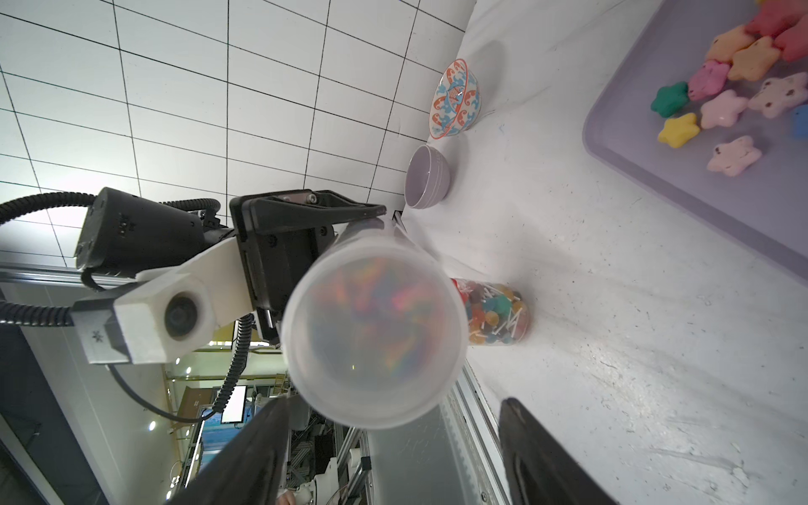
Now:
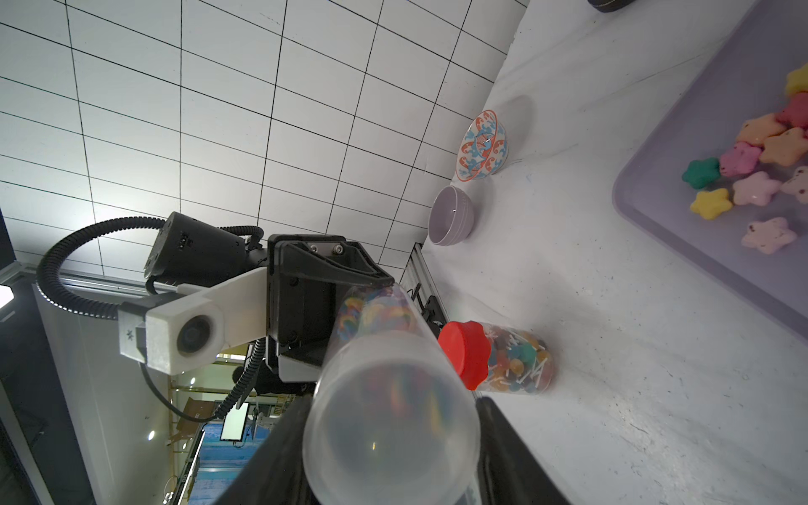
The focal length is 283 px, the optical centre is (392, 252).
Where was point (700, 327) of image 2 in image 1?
[666, 259]
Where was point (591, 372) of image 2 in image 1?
[563, 317]
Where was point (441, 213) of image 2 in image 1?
[417, 176]
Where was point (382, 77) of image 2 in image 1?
[345, 30]
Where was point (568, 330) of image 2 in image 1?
[542, 279]
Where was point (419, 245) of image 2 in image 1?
[399, 213]
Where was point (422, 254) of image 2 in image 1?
[401, 221]
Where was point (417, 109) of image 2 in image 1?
[386, 65]
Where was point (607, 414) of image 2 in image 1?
[578, 355]
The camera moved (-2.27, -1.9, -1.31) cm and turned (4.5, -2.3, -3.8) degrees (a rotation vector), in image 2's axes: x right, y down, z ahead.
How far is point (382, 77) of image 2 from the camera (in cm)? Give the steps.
Same point in image 1: (345, 30)
Lens distortion: small, but non-square pixels can throw off triangulation
Estimated depth ≈ 60.9 cm
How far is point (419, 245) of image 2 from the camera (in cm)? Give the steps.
Same point in image 1: (399, 213)
Lens distortion: small
With the camera's turn undone = (399, 213) rotated by (-4.5, 2.3, 3.8) degrees = (412, 236)
Shift in y = 236 − 245 = -9 px, too small to triangulate
Estimated depth ≈ 82.3 cm
